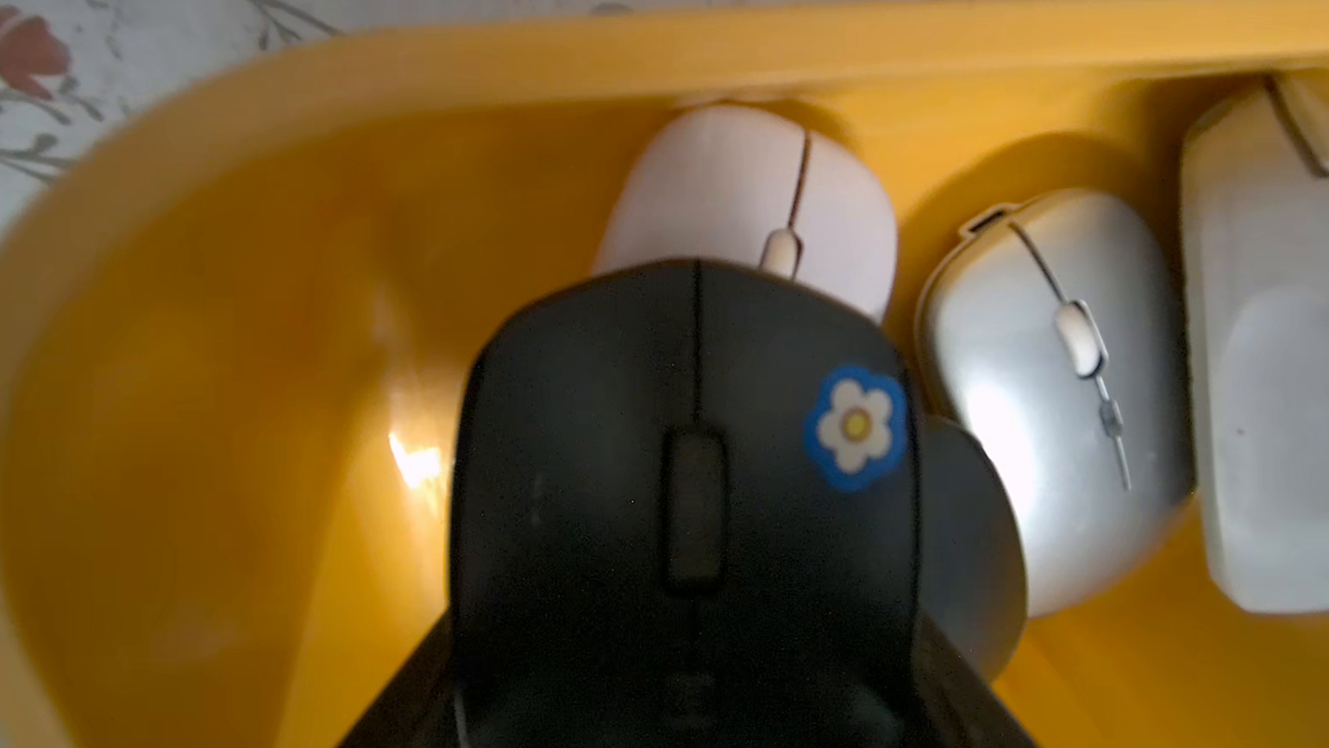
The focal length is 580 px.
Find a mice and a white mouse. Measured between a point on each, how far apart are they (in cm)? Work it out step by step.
Mice: pixel (1050, 337), depth: about 11.2 cm
White mouse: pixel (745, 190), depth: about 9.3 cm
Difference across the image: about 6.6 cm
Depth difference = 11.2 - 9.3 = 1.9 cm
Total distance = sqrt(difference across the image^2 + depth difference^2) = sqrt(6.6^2 + 1.9^2) = 6.9 cm
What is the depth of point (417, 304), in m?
0.109
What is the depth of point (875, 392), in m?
0.067
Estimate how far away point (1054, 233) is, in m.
0.113
